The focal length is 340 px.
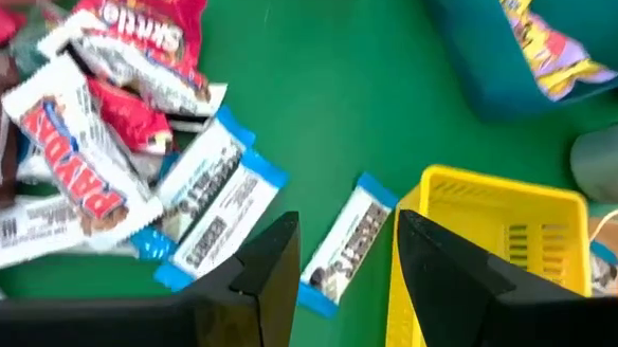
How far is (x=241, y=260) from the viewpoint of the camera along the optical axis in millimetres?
73

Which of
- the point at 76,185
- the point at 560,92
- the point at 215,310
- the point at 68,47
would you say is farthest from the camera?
the point at 560,92

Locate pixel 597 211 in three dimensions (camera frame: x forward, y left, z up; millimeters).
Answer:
(280, -239, -31)

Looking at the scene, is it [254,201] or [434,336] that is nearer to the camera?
[434,336]

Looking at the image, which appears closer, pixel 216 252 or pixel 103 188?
pixel 103 188

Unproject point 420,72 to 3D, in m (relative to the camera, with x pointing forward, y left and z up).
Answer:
(0.271, -0.088, 0.080)

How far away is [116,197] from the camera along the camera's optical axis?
176mm

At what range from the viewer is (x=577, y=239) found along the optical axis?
0.678 ft

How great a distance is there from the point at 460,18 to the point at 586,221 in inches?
6.34

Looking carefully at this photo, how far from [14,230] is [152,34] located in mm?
134

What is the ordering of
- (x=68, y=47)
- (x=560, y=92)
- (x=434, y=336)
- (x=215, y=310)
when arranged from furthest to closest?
(x=560, y=92), (x=68, y=47), (x=434, y=336), (x=215, y=310)

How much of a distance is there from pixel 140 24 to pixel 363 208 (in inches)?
7.21

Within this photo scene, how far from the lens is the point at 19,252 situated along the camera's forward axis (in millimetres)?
173

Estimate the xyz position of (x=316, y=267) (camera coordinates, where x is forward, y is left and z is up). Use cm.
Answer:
(21.5, -0.5, -5.8)

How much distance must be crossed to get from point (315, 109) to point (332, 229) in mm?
85

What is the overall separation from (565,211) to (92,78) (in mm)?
297

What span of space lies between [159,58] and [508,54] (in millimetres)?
219

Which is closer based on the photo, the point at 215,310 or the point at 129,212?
the point at 215,310

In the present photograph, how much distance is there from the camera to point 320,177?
236 mm

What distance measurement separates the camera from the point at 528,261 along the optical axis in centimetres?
23.3

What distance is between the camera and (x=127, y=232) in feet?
0.593

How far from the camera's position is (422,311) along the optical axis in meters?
0.088

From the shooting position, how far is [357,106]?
0.253 meters
